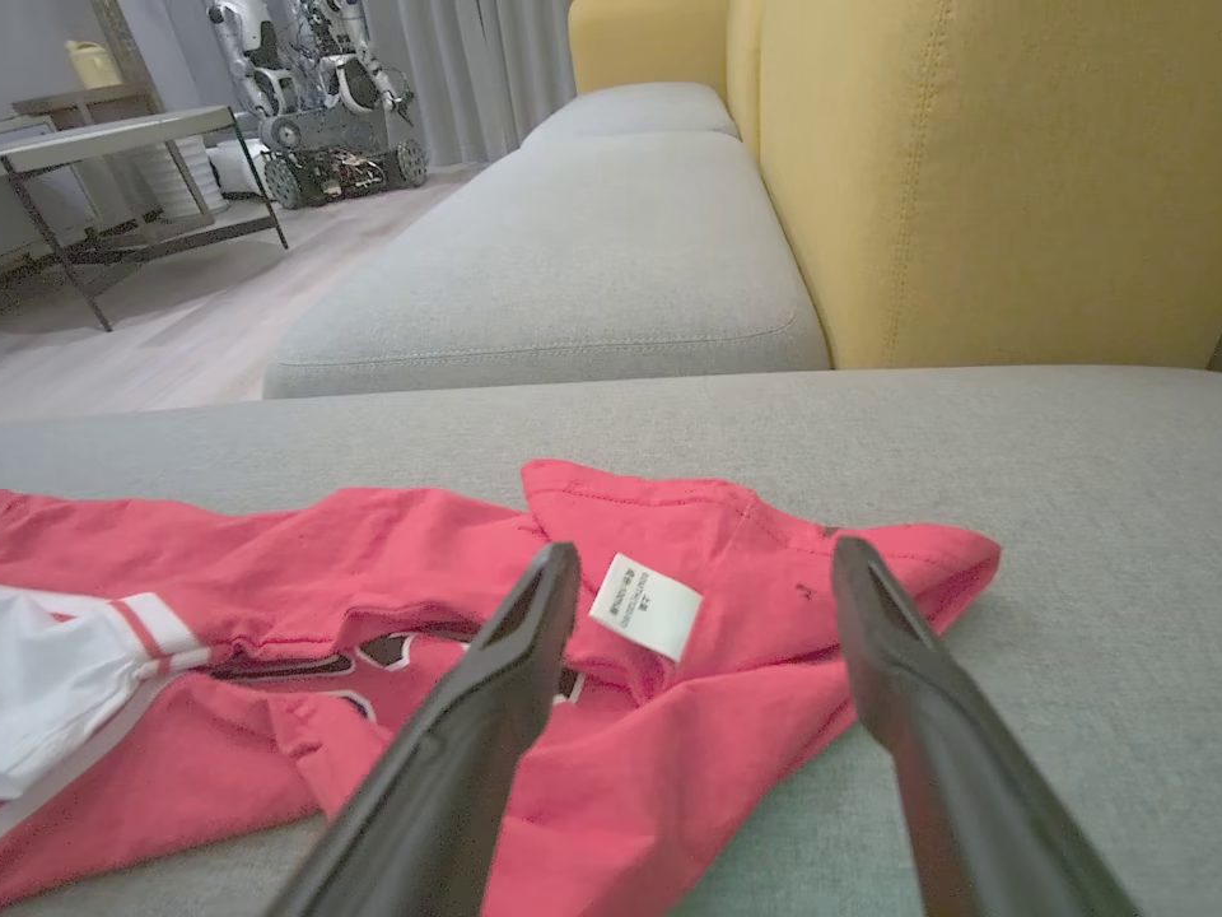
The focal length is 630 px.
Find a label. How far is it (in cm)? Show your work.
Pixel: (644, 608)
Endpoints: (601, 585), (690, 629)
Span in the image = √((690 − 601)² + (629 − 585)²) = 99 px
Actual span ≈ 3.1 cm
Distance = focal length × actual span / span in the image = 630 × 3.1 / 99 = 19.7 cm
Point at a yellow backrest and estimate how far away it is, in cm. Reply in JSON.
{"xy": [1026, 167], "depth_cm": 42.4}
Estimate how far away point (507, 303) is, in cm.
60.4
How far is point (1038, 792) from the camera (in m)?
0.063
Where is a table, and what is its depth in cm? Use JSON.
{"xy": [73, 147], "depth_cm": 149.9}
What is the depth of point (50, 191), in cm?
210.2
